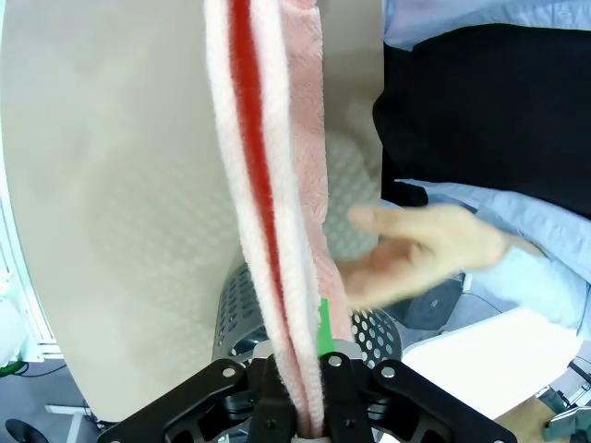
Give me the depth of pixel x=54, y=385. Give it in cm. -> 144.4 cm
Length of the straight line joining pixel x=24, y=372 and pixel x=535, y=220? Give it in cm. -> 231.4 cm
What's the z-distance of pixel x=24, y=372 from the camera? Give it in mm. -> 1356 mm
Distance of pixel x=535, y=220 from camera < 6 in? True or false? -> false
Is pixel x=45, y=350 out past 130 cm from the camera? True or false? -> false
